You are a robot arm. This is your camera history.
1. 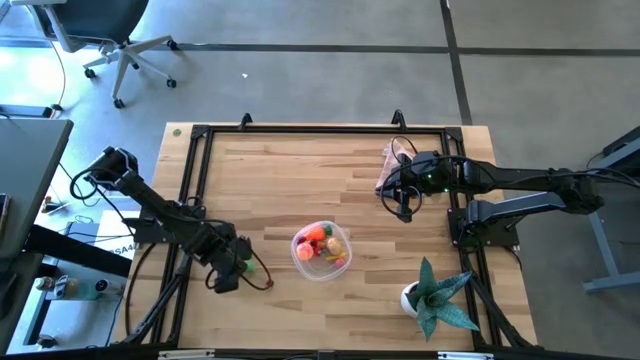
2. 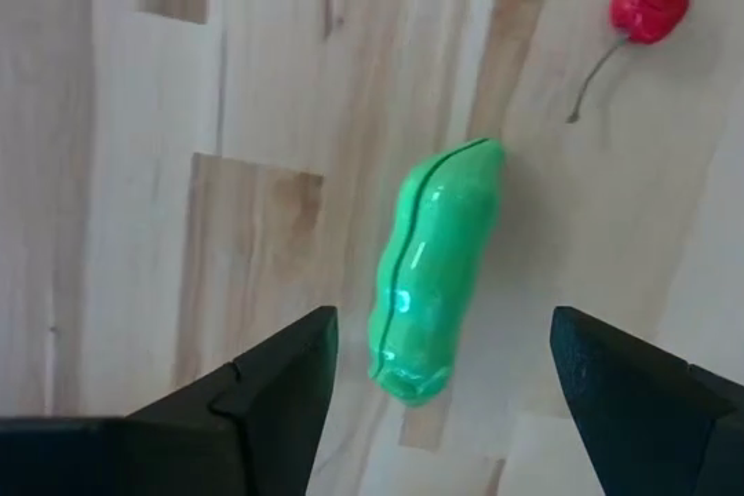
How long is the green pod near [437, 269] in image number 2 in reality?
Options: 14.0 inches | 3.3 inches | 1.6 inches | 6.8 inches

3.3 inches

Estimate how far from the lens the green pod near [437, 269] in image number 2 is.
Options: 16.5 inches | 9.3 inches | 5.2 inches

5.2 inches

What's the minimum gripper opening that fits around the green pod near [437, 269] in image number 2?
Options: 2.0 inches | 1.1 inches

1.1 inches

